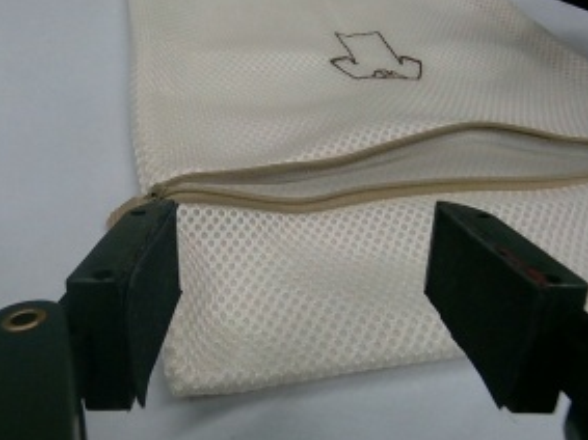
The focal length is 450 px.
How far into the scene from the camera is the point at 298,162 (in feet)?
0.646

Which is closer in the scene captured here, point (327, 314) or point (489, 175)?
point (327, 314)

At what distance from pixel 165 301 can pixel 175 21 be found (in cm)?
24.7

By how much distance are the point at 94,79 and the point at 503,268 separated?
0.231 metres

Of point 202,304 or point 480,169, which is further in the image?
point 480,169

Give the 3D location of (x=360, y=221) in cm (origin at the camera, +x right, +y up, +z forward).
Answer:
(2.8, 0.0, 19.3)

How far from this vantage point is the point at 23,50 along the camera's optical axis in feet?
0.804

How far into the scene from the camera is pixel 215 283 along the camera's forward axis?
16.0 cm

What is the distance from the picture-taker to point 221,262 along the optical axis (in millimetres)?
167

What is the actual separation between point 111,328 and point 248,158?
0.141 meters

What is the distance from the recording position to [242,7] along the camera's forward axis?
31.2 cm

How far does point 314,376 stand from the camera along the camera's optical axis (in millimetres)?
147

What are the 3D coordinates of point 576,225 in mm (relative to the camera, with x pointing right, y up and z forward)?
(127, -2, 211)

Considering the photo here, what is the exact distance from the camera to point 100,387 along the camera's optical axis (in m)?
0.071

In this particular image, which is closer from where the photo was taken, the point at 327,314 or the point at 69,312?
the point at 69,312

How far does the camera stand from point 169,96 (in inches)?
9.01

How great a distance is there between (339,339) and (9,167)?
0.157m
